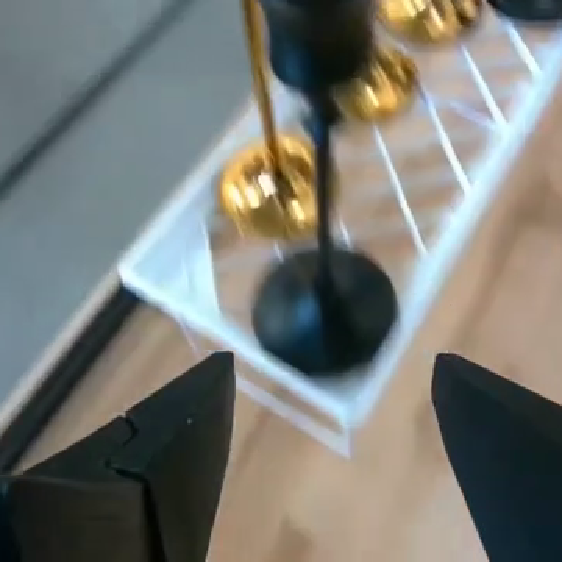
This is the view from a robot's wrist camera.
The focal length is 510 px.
1. What is the depth gap between the gripper fingertips and the black holder at pixel [325, 303], along the approach direction only? A rough figure will do.
5 in
